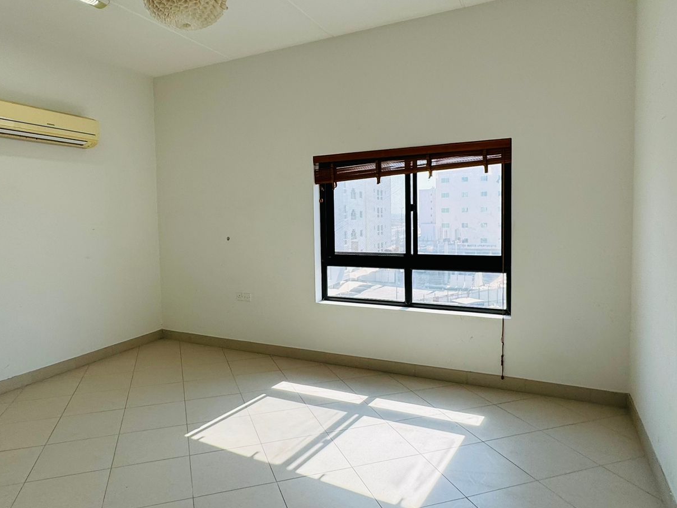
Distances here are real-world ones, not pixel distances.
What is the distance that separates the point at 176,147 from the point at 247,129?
1.02 m

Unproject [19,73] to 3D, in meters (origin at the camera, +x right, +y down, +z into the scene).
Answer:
(-2.86, -1.62, 3.63)

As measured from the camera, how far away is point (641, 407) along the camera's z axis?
9.54ft

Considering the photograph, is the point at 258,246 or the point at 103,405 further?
the point at 258,246

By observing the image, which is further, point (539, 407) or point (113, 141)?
point (113, 141)

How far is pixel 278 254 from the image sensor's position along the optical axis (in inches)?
177

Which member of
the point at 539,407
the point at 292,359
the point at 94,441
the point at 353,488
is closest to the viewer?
the point at 353,488

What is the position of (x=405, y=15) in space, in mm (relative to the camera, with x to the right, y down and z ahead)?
(540, -2011, 3631)

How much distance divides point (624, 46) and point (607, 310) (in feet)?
6.08

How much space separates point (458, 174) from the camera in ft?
12.5

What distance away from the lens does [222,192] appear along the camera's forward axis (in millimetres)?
4722

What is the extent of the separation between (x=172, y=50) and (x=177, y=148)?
3.67 ft

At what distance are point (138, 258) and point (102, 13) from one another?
259 centimetres

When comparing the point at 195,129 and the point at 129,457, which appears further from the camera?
the point at 195,129

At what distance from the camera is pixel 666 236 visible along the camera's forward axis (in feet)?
7.55

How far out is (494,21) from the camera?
11.3ft

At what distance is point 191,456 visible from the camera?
267cm

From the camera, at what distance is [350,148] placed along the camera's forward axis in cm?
408

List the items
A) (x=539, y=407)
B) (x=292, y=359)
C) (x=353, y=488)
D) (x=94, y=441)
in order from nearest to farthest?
1. (x=353, y=488)
2. (x=94, y=441)
3. (x=539, y=407)
4. (x=292, y=359)

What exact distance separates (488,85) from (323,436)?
115 inches

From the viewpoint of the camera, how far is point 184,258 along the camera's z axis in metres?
5.04

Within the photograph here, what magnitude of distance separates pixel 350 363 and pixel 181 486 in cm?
215

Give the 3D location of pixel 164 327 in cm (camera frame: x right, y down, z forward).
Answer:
(-218, 90, 526)
